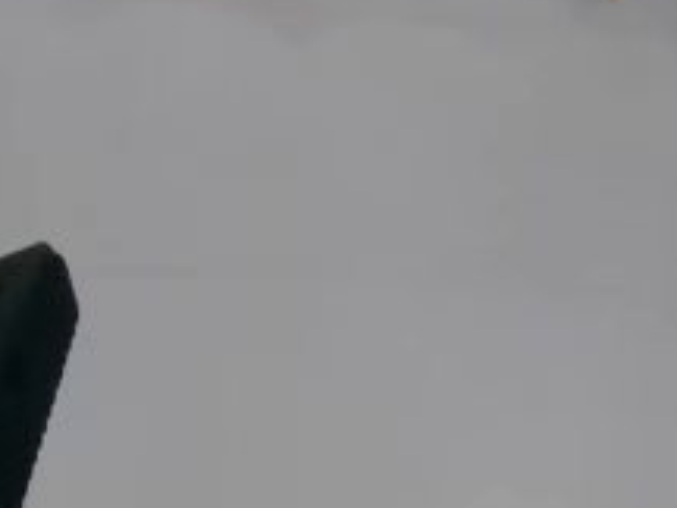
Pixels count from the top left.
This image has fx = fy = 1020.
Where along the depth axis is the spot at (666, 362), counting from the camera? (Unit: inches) It's about 12.3 inches away.
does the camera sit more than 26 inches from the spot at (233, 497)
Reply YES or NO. NO
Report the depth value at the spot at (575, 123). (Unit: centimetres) That's 41.1 centimetres.
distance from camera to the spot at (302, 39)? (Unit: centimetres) About 45.7 centimetres from the camera.
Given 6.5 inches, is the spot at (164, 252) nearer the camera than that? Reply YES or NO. NO
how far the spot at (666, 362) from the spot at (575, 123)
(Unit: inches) 5.2 inches
